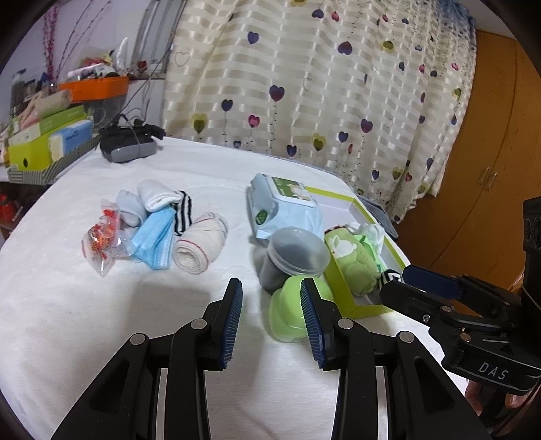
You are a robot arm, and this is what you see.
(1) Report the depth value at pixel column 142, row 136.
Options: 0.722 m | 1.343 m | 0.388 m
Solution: 0.388 m
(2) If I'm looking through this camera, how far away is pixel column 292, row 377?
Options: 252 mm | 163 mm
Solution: 163 mm
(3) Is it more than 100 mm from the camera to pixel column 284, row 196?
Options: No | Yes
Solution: Yes
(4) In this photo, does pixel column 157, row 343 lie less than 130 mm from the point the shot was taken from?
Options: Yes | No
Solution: Yes
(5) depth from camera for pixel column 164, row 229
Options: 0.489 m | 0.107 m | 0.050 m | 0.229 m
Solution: 0.229 m
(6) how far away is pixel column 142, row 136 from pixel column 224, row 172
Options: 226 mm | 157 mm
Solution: 226 mm
